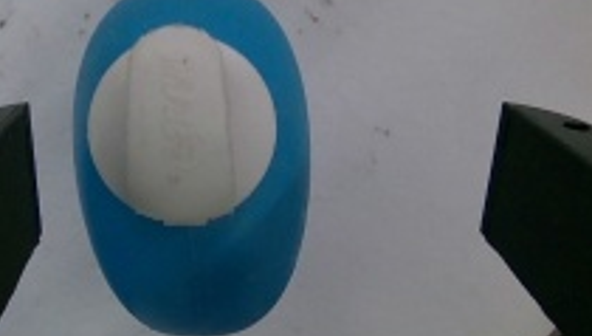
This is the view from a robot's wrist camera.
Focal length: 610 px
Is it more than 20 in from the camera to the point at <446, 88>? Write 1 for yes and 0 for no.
0
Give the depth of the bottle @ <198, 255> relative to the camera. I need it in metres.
About 0.124 m.
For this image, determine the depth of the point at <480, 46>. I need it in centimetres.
About 30.6 cm.
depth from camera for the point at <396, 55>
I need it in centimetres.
About 30.1 cm.
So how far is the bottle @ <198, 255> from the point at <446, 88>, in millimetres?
About 209 mm.
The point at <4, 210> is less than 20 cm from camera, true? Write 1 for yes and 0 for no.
1
